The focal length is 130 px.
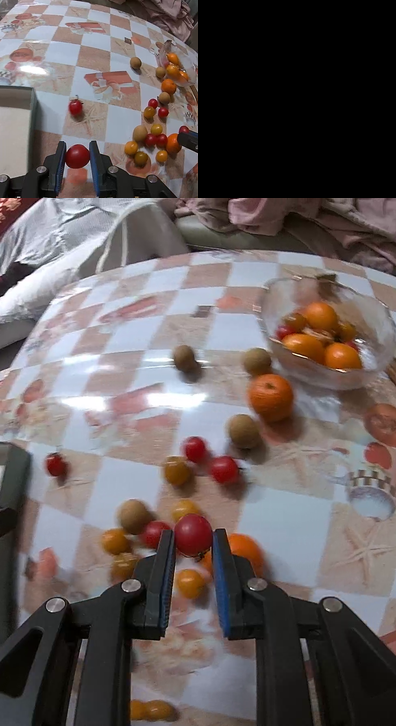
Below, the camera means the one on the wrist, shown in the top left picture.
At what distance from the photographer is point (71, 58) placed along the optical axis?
0.242 metres

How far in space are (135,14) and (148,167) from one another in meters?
0.830

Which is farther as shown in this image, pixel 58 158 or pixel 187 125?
pixel 187 125

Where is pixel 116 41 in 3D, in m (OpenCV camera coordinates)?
(0.047, -0.145, 0.301)

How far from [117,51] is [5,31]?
29.0cm

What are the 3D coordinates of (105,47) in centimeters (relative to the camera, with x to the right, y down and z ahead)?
(1.6, -11.8, 27.9)

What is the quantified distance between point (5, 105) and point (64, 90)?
4.06 inches

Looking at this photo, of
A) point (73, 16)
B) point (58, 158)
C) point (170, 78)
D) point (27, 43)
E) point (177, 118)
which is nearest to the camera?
point (58, 158)

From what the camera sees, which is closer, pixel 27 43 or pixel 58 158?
pixel 58 158

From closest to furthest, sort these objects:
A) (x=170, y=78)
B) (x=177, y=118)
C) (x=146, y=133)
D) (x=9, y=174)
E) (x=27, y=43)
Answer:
(x=9, y=174) → (x=146, y=133) → (x=27, y=43) → (x=177, y=118) → (x=170, y=78)

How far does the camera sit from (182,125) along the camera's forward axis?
0.253 m

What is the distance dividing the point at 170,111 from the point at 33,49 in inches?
12.70

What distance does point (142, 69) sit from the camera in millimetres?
282

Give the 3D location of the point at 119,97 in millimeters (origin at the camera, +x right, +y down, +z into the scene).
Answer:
(37, -3, 232)

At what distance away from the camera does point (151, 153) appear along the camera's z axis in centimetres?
20.5

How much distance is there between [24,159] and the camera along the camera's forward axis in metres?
0.146

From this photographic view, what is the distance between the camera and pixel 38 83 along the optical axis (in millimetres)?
202

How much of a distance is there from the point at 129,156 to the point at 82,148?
0.391ft

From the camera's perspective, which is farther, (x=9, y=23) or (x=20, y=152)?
(x=9, y=23)

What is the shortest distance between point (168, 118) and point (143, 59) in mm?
150

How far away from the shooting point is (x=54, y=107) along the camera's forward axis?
0.635 feet

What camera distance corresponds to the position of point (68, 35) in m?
0.270

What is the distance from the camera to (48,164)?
0.080 metres
